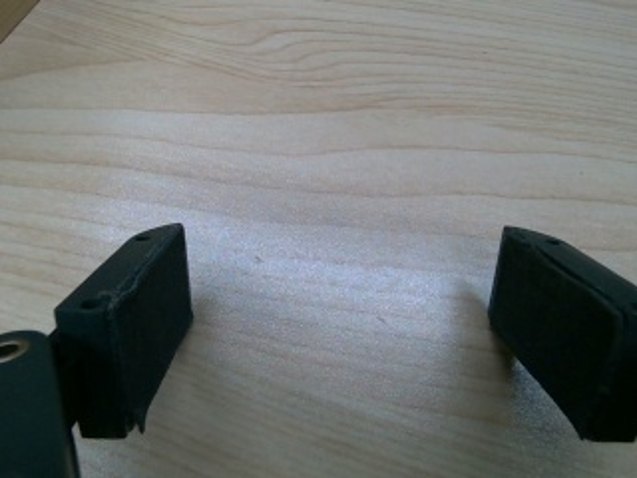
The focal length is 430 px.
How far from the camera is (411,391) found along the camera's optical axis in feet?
0.319

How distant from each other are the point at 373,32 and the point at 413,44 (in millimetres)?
15

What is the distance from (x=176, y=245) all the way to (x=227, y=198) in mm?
41

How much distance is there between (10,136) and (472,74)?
0.481ft

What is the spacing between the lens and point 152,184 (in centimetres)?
12.0

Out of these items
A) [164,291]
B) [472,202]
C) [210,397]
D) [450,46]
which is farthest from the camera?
[450,46]

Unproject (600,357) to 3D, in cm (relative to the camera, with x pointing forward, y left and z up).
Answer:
(6.5, -4.2, -1.8)

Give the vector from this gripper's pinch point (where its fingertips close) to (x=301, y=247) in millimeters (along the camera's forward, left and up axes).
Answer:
(0, 10, 4)

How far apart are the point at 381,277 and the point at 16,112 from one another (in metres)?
0.122

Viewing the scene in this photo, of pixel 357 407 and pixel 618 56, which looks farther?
pixel 618 56

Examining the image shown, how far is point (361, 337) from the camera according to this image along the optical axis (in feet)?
0.336

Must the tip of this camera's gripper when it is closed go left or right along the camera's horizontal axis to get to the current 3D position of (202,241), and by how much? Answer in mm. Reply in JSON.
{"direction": "left", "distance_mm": 36}

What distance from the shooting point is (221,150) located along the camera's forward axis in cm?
12.7

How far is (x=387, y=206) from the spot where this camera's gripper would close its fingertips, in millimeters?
21

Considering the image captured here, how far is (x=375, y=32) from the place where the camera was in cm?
15.3

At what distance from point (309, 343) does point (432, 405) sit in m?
0.030

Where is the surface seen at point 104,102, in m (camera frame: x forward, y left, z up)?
(0.134, 0.068, 0.043)

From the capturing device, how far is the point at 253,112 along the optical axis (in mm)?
134

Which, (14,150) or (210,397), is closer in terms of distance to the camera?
(210,397)

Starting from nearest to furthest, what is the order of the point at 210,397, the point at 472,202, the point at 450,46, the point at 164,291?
1. the point at 164,291
2. the point at 210,397
3. the point at 472,202
4. the point at 450,46

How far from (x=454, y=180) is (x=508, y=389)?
0.057 meters

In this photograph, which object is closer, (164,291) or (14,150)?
(164,291)

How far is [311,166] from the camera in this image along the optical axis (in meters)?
0.125

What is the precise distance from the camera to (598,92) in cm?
14.3

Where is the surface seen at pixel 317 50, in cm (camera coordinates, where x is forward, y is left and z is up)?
(14.7, 0.0, 6.4)

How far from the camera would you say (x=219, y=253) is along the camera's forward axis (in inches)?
4.37

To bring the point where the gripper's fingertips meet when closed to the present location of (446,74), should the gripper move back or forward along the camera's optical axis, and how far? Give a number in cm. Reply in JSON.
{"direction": "forward", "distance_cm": 3.1}
